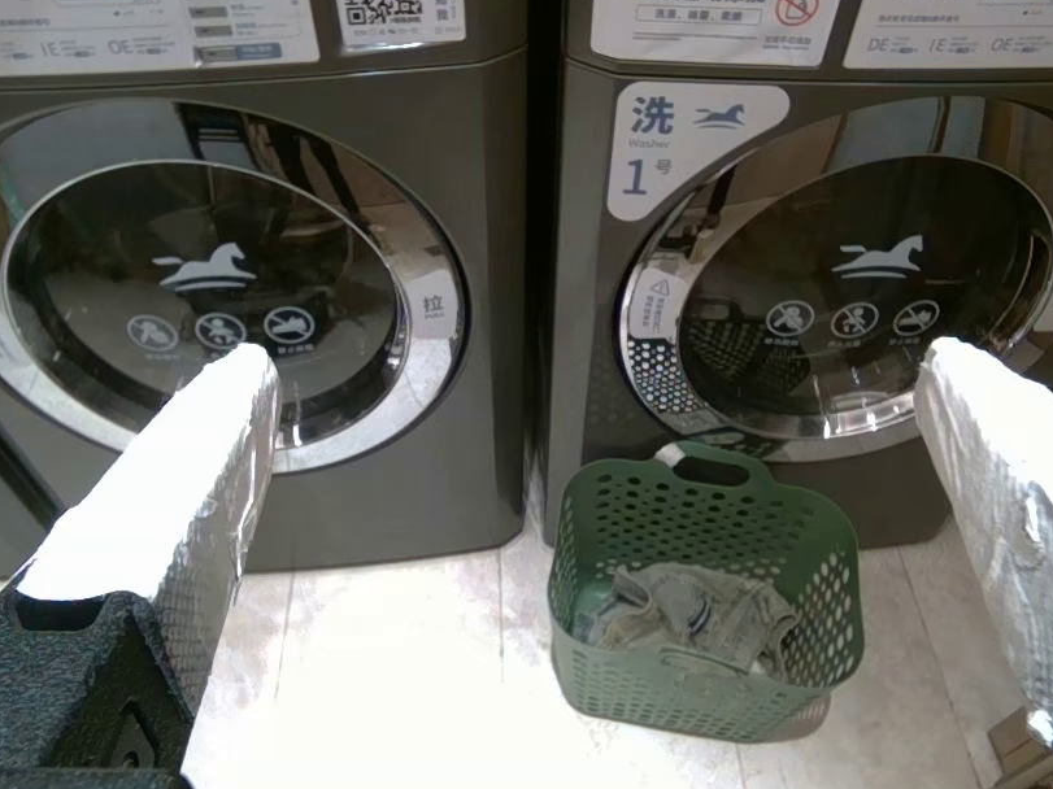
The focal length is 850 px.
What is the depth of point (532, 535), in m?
1.418
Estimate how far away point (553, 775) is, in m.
1.179
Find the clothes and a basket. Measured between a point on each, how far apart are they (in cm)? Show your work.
Clothes: pixel (690, 611), depth ≈ 123.1 cm
Basket: pixel (703, 513), depth ≈ 119.1 cm
Gap across the image ≈ 14.9 cm
Depth gap = 123.1 - 119.1 = 4.0 cm
Distance = √(gap across the image² + depth gap²) = √(14.9² + 4.0²) = 15.4 cm
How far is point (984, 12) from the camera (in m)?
0.675
